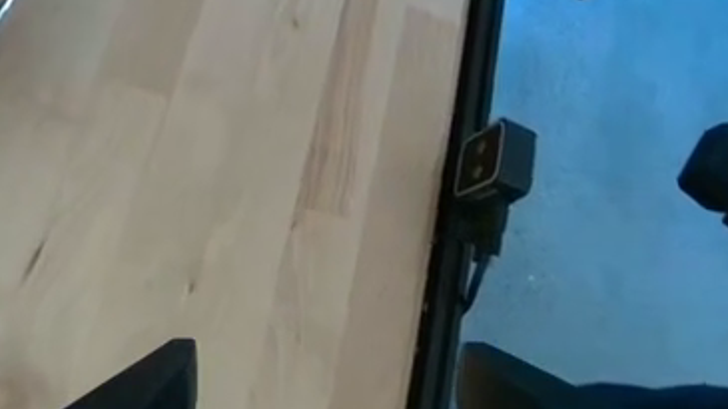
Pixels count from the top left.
Input: Tell me the distance from the camera to point 377,360. [cm]
Output: 39.8cm
Input: From the camera's point of view, is point 687,326 or point 188,6 farther away?
Output: point 687,326
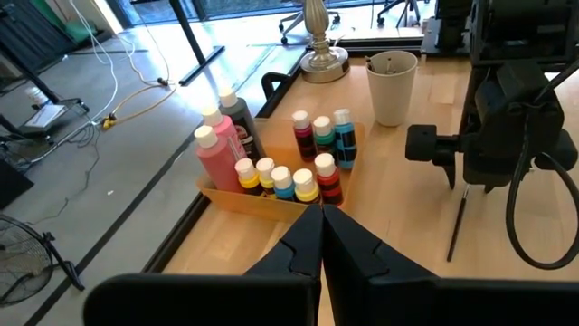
Input: Tell me the distance from the camera to point 213,37. [cm]
Output: 352.1cm
Input: From the camera's point of view, is point 422,194 or point 97,79 farther away?
Output: point 97,79
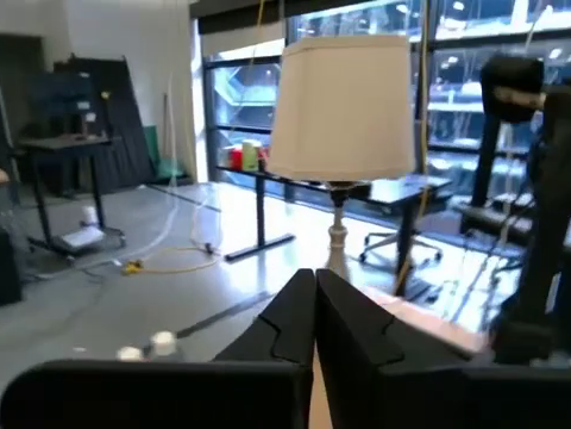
Input: Tell me the distance from the camera to point 464,130. [cm]
Output: 324.5cm
Input: From the camera's point of view, is point 120,101 or point 41,126 farther away?
Output: point 120,101
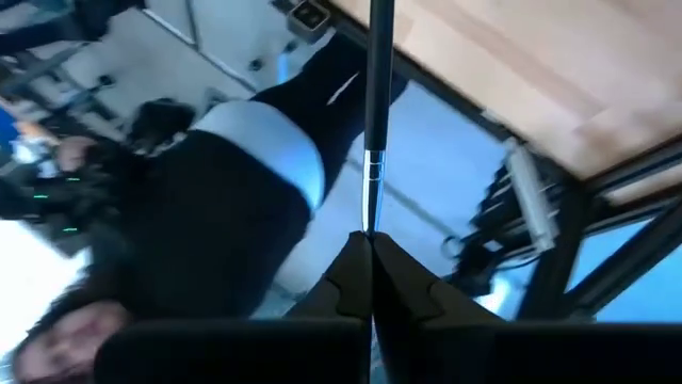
Input: Tell me the distance from the camera to point 289,150. [cm]
Output: 69.4cm
Input: From the camera's point of view, is point 597,88 or point 160,288 farther away?
Output: point 160,288
